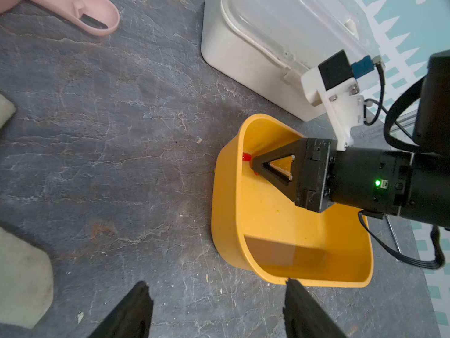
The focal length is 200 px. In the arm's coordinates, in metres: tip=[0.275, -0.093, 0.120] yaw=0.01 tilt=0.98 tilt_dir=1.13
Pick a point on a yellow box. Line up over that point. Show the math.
Yellow box: pixel (281, 241)
Going straight down, the gripper lands at: (146, 280)
Error right in the image: about 0.177 m
Error up in the image: about 0.039 m
Image right, in the arm's axes = (cos(yaw), sin(yaw)) = (cos(0.01), sin(0.01)) = (1.000, 0.010)
Image up, in the arm's axes = (-sin(yaw), cos(yaw)) = (-0.010, 1.000)
Move = error right * image right + error up * image up = 0.177 * (1.000, 0.010) + 0.039 * (-0.010, 1.000) = (0.177, 0.041) m
Goal = tip + move = (0.275, -0.093) + (0.177, 0.041) = (0.452, -0.052) m
Distance to move = sqrt(0.177^2 + 0.041^2) = 0.182 m
Lined up to begin with (within 0.02 m)? 0.182 >= 0.02, so no
